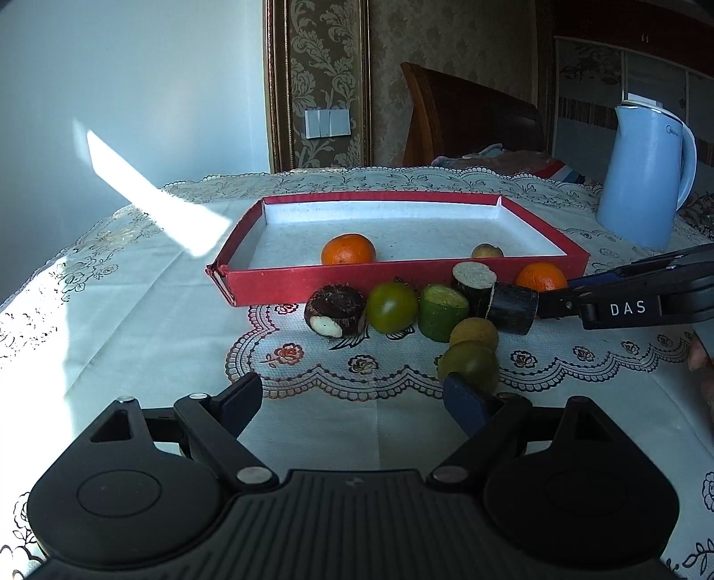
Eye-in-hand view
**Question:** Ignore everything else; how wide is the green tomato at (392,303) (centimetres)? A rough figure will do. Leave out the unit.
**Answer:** 3

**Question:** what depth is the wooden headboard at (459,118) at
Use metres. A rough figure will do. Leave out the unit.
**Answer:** 1.30

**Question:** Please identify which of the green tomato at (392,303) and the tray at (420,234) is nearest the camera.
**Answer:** green tomato

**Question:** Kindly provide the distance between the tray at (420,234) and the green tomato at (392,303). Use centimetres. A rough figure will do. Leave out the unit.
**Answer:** 18

